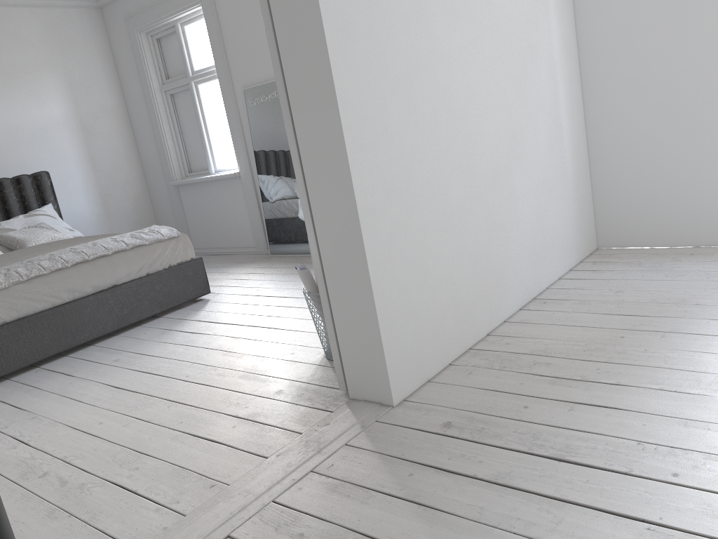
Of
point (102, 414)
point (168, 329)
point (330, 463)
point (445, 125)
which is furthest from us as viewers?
point (168, 329)

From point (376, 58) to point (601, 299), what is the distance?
1683 millimetres

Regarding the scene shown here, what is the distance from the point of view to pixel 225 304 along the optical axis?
440cm

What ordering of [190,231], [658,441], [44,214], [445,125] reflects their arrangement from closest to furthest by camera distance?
[658,441] → [445,125] → [44,214] → [190,231]

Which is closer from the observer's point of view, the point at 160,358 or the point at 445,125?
the point at 445,125

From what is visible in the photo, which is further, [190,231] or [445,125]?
[190,231]

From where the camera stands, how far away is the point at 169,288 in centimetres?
441

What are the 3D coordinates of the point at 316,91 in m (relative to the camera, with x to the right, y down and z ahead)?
(-0.15, -0.61, 2.16)

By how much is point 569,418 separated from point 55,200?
5.27 metres

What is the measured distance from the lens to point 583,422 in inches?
79.0

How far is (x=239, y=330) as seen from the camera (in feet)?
12.2

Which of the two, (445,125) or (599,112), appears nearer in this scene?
(445,125)

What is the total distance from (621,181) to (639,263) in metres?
0.57

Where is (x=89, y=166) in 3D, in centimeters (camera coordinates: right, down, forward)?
(-285, -106, 657)

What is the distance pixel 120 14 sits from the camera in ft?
21.2

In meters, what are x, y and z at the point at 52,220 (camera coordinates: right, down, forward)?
(-2.73, -0.41, 5.53)

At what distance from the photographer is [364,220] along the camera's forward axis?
87.6 inches

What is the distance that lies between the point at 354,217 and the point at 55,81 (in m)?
5.37

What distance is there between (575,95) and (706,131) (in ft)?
2.44

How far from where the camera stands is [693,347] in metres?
2.39

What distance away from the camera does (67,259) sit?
392 cm

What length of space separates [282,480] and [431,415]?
22.9 inches

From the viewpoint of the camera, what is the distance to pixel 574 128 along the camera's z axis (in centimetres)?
373
